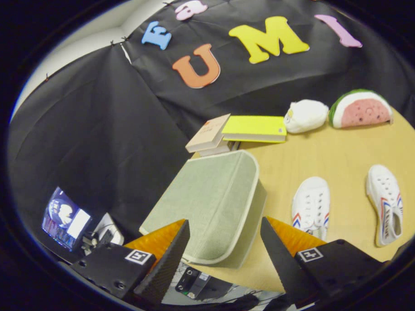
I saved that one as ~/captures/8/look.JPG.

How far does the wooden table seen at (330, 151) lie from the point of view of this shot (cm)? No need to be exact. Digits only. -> 35
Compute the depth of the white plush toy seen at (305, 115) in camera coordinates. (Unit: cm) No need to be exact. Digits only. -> 44
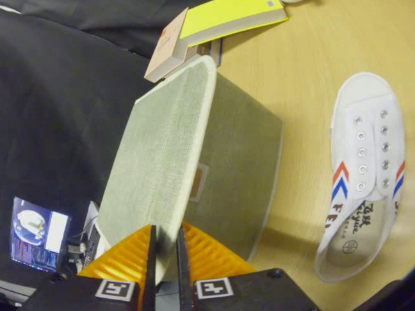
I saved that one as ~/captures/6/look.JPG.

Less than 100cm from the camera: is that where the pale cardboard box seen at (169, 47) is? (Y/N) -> Y.
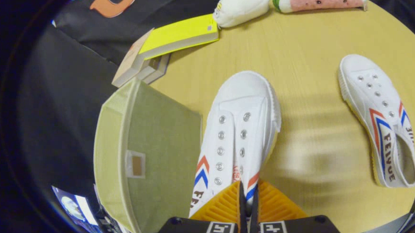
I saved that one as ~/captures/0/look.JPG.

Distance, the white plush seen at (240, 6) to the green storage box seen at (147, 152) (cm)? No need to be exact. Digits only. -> 45
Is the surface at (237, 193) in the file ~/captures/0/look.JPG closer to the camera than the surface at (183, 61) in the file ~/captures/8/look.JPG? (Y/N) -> Y.
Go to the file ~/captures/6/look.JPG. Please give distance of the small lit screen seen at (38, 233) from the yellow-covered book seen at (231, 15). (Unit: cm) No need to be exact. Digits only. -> 126
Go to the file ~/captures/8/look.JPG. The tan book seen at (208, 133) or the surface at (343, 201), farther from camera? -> tan book seen at (208, 133)
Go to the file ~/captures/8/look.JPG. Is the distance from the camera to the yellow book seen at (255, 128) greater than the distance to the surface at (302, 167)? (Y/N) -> Y.
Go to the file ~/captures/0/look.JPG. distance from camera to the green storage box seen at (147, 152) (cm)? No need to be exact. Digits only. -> 21
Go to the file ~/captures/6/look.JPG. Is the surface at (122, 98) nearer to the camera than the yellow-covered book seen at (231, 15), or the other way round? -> yellow-covered book seen at (231, 15)
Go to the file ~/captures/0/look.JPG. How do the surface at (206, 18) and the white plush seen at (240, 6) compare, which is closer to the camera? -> white plush seen at (240, 6)
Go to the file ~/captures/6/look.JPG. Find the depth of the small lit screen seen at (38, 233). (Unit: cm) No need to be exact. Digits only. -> 70
